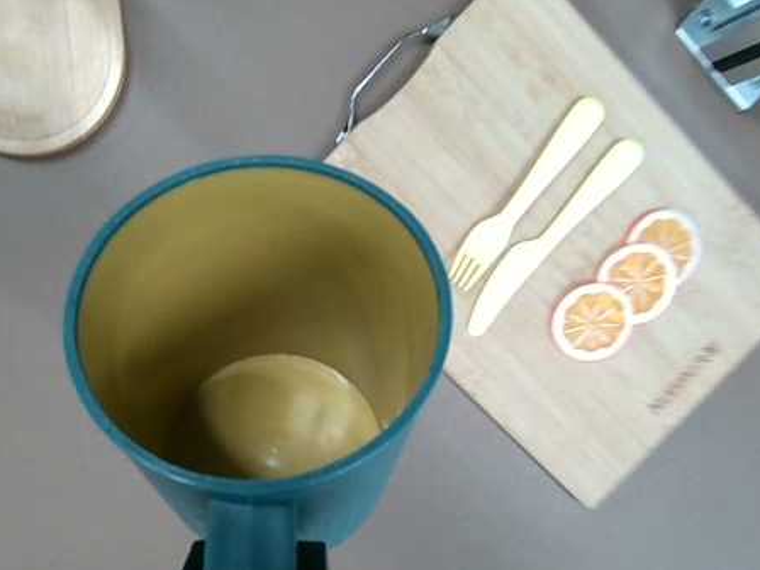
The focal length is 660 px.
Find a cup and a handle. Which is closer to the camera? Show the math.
Cup: pixel (257, 324), depth ≈ 21.0 cm
Handle: pixel (586, 116), depth ≈ 45.2 cm
Depths: 21.0 < 45.2
Answer: cup
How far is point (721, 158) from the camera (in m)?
0.484
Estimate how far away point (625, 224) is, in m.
0.471
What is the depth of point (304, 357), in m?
0.228
